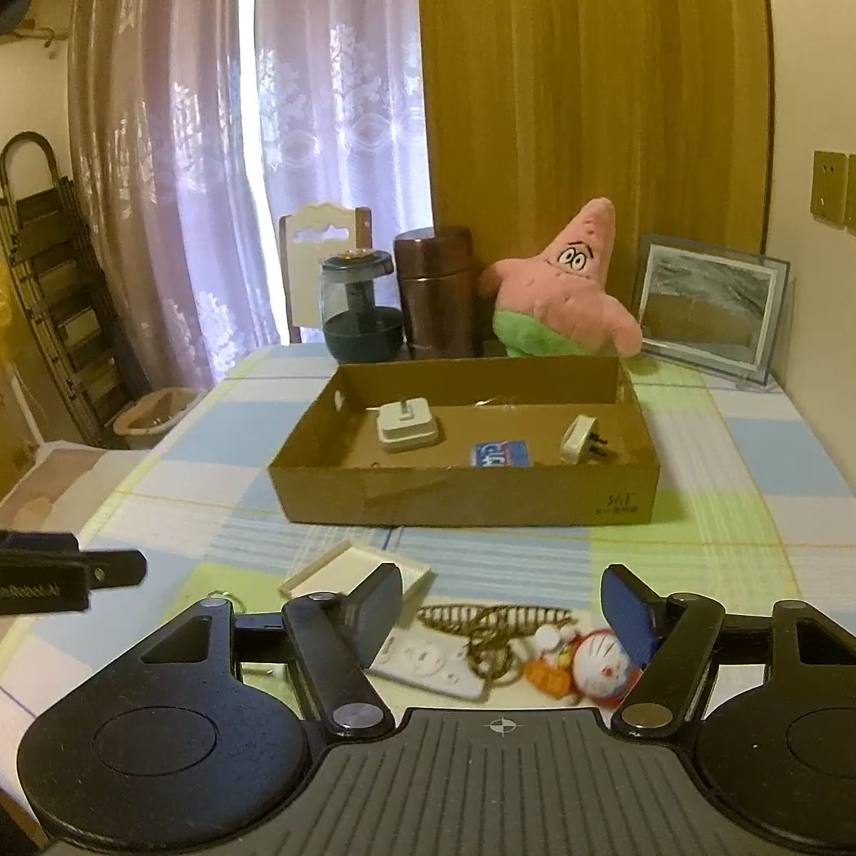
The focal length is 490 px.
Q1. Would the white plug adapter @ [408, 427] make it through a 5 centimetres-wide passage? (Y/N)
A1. N.

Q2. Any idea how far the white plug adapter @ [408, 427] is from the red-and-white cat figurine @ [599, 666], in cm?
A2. Approximately 33.1 centimetres.

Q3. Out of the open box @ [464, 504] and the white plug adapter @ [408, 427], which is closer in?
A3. The open box.

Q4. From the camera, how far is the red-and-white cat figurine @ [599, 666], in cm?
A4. Approximately 26.0 centimetres.

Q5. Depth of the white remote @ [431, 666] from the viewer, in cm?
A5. Approximately 29.7 centimetres.

